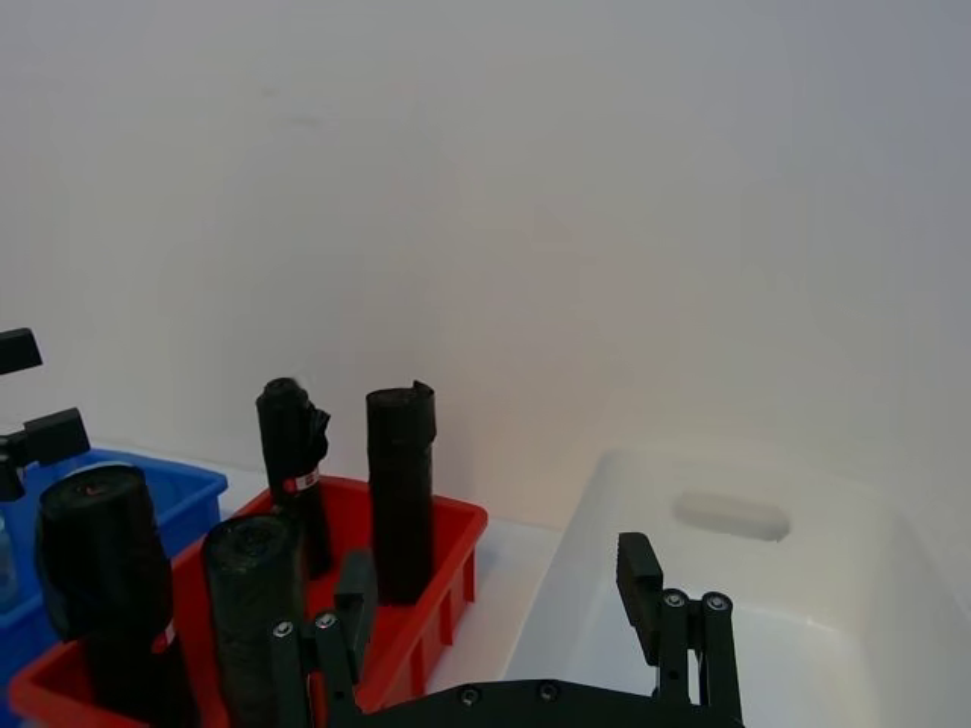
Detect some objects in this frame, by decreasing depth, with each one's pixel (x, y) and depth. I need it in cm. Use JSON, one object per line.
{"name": "blue plastic bin", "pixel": [185, 496], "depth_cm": 49.2}
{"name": "black cylindrical roll", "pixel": [293, 431], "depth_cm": 42.5}
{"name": "white plastic bin", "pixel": [844, 618], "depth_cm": 41.0}
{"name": "black cylindrical roll", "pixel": [401, 422], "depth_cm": 39.7}
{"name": "red plastic bin", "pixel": [407, 642], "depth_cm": 32.4}
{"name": "black cylindrical roll", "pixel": [102, 564], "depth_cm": 28.0}
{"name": "black cylindrical roll", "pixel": [254, 567], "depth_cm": 23.1}

